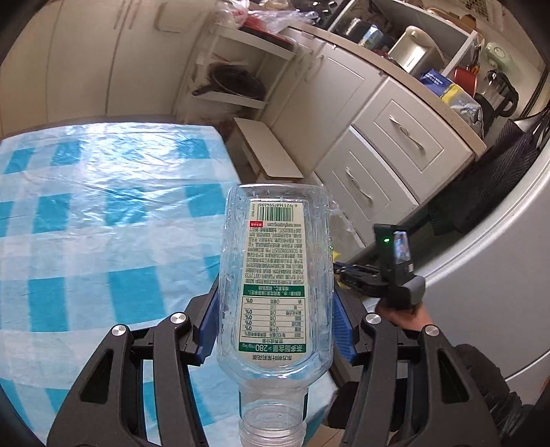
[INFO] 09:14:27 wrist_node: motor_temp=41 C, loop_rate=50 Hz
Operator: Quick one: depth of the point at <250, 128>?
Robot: About 81.4 centimeters
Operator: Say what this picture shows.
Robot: A gripper holds a clear plastic bottle upside down beside a table with a blue and white checked cover, in a room with white cabinets and a second hand-held device on the right.
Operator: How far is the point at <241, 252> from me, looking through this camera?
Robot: About 10.3 centimeters
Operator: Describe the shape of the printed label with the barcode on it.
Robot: The label is a tall, narrow rectangle.
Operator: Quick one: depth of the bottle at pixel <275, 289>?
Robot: About 9.5 centimeters
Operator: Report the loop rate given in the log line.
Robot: 50 Hz
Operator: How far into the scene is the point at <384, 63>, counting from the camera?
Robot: About 44.4 centimeters
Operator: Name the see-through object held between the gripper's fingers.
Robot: A clear plastic bottle
